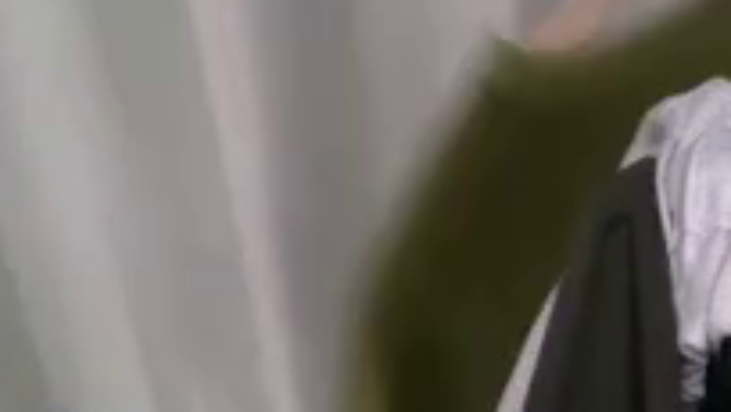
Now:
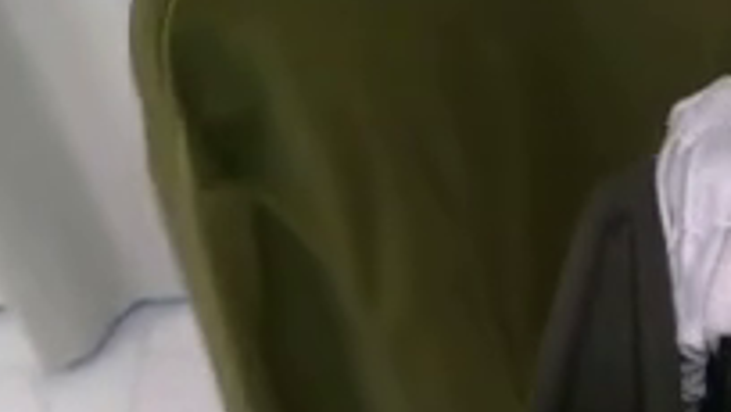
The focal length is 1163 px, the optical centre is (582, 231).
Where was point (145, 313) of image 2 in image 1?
out of view
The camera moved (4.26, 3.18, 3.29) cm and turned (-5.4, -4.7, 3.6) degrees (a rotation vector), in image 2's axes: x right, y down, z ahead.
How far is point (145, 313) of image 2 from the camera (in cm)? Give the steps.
Match in image 1: out of view, so can't triangulate
Estimated depth ≈ 139.6 cm
